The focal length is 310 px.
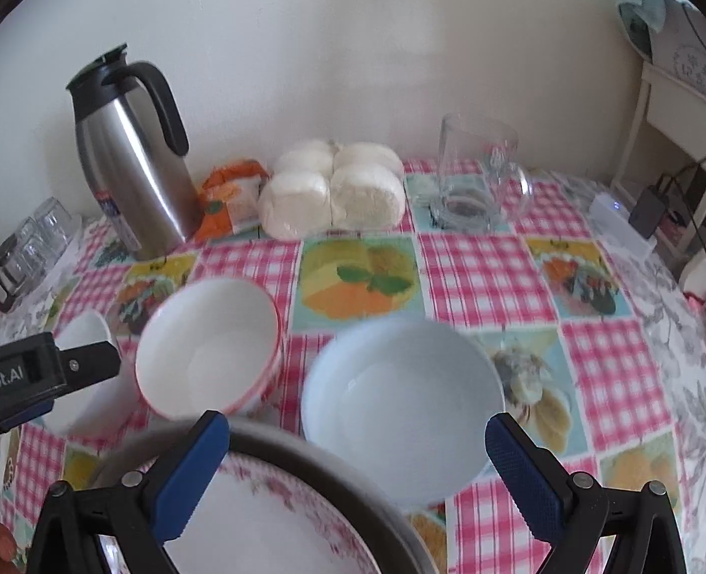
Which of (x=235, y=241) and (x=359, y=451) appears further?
(x=235, y=241)

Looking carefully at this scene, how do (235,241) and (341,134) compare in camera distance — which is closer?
(235,241)

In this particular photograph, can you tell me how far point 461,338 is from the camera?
0.182 metres

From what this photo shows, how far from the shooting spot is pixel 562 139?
417 mm

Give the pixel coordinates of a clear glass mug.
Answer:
(474,174)

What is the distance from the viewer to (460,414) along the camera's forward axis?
17.0 cm

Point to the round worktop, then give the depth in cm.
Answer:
(490,269), 28.4 cm

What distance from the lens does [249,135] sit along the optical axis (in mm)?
438

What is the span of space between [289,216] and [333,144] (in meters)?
0.116

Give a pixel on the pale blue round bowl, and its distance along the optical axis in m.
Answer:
(402, 400), 0.185 m

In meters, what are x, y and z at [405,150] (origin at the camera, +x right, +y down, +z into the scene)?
(0.084, -0.226, 0.468)

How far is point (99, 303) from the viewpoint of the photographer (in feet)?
0.991

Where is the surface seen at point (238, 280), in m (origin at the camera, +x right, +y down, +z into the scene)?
(-0.084, -0.006, 0.216)

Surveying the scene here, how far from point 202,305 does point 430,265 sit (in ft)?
0.682

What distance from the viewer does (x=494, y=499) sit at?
0.155m

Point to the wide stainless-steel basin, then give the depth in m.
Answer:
(349, 481), 0.127 m

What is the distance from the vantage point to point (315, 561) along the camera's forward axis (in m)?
0.118

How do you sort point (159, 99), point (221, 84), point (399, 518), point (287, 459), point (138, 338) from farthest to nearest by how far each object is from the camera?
point (221, 84) > point (138, 338) > point (159, 99) > point (287, 459) > point (399, 518)

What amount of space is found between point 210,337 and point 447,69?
467 millimetres

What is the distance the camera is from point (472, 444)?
0.149m

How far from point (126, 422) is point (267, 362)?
177 mm
